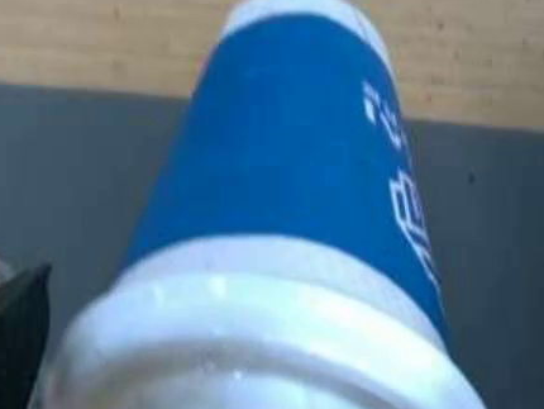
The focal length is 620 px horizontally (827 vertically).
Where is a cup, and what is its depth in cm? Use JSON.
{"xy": [287, 333], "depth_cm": 9.8}
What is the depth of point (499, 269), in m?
0.21
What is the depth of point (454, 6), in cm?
27.8
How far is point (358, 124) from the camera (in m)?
0.15
